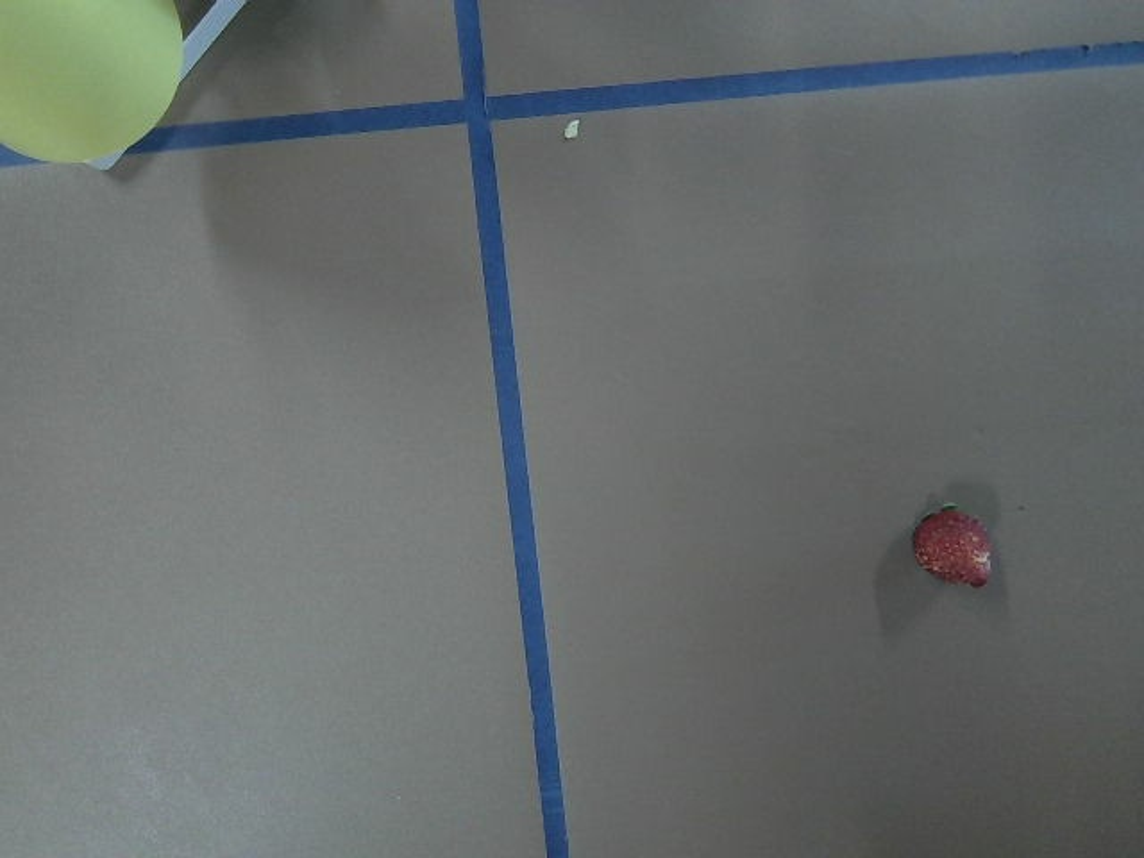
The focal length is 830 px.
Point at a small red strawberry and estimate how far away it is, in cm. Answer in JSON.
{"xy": [951, 540], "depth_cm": 34.4}
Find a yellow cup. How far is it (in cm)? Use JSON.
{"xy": [90, 67], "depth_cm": 23.8}
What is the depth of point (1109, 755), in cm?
38.3
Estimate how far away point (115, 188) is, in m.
0.344
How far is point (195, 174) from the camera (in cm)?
34.5
